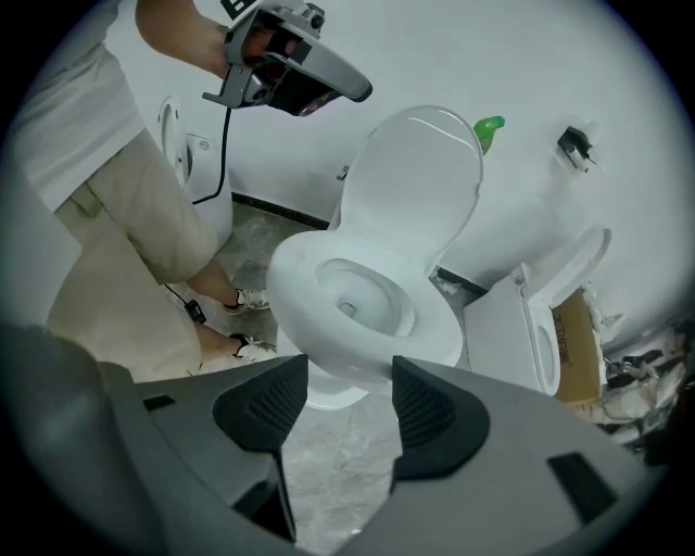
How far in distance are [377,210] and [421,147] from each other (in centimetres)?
20.3

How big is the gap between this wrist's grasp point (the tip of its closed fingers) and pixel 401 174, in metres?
0.43

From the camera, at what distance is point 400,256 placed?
523mm

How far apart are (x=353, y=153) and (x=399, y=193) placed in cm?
40.7

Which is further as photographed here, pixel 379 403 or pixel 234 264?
pixel 234 264

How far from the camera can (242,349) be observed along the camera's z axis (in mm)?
537

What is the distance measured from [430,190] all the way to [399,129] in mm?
169

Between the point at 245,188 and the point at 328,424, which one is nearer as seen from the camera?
the point at 328,424

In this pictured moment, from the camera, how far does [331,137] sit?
586mm

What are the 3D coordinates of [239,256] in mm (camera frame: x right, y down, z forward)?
(-643, -111, 849)

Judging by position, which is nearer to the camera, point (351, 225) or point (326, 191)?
point (351, 225)

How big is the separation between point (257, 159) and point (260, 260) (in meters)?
0.58

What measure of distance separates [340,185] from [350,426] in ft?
3.79

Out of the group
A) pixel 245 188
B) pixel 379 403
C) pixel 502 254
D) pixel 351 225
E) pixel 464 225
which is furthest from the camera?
pixel 245 188

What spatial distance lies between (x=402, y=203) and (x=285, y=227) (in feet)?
2.77

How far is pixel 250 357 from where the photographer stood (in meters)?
0.55

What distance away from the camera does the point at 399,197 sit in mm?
409

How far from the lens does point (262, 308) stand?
0.71 meters

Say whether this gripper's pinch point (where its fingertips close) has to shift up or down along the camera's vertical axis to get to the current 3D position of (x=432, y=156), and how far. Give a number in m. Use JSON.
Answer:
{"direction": "up", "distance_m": 0.337}

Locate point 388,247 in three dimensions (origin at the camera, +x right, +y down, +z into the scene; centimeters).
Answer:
(12.4, -9.3, 51.7)

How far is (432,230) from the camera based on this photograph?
433mm

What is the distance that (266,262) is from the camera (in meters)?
0.87

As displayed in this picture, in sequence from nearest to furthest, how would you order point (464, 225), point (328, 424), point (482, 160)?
point (482, 160)
point (464, 225)
point (328, 424)

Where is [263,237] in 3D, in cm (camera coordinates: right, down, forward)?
(-54.5, -24.4, 95.1)

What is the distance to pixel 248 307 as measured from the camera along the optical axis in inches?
26.51

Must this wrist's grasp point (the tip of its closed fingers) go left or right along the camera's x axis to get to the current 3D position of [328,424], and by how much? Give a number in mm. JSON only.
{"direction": "left", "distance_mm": 86}

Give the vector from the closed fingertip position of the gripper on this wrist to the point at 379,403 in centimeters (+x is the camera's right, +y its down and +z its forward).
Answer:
(14.7, 54.9, 54.6)
